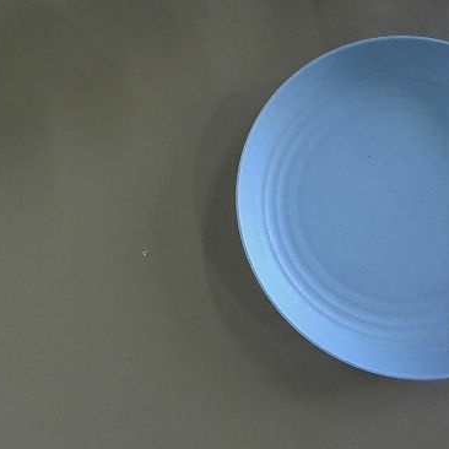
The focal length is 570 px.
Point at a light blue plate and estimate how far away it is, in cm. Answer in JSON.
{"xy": [398, 168], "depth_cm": 40.1}
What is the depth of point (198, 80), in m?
0.420
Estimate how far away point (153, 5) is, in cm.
43.0
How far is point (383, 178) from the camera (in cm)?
40.0
